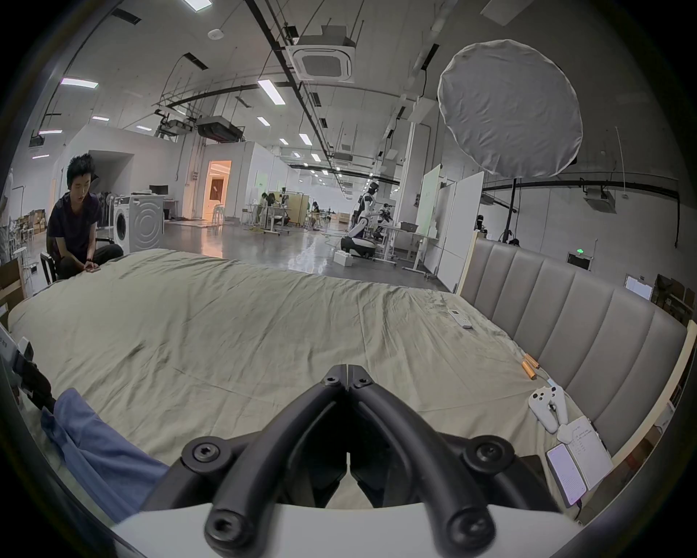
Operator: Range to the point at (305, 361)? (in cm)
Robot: The point at (305, 361) sits about 41.7 centimetres away.
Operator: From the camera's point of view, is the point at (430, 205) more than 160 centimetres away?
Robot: yes
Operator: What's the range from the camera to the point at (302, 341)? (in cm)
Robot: I'd say 48.7 centimetres.
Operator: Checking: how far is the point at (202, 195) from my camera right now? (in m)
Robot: About 5.771 metres from the camera.
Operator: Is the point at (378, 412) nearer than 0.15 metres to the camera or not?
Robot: yes
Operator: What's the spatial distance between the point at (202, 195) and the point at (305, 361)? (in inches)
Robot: That's roughly 317.5 inches.
